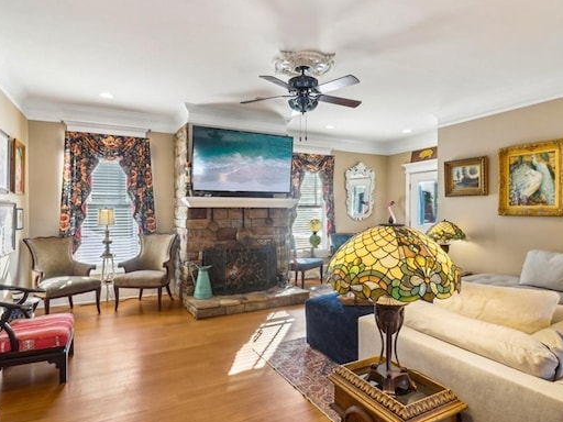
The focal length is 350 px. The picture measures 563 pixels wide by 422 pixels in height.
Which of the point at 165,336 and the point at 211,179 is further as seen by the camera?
the point at 211,179

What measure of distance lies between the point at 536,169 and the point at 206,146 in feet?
13.5

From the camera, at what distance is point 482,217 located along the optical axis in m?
4.63

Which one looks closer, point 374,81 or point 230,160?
point 374,81

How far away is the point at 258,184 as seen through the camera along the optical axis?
533 centimetres

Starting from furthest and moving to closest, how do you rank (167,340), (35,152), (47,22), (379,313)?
(35,152)
(167,340)
(47,22)
(379,313)

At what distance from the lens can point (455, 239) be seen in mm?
4597

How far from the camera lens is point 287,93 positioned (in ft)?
13.9

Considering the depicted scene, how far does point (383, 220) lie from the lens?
7.55 meters

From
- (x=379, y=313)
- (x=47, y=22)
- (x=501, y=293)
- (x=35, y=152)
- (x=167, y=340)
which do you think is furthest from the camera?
(x=35, y=152)

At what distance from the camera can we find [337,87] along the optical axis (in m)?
3.08

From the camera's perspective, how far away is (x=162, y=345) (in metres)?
3.58

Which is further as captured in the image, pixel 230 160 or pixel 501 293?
pixel 230 160

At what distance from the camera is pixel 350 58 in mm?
3294

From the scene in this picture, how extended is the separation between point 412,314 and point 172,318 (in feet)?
11.3

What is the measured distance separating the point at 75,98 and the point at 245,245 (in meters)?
2.94

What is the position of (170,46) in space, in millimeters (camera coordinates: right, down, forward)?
(-949, -1417, 3099)

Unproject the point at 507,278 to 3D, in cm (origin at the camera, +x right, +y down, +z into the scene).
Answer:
(266, 80, 407)

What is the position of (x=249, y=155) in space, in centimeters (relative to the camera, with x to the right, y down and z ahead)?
(-47, -81, 521)

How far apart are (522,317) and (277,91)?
346 cm

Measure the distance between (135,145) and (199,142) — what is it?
3.78ft

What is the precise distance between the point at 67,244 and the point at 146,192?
1241 mm

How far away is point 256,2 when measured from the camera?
95.1 inches
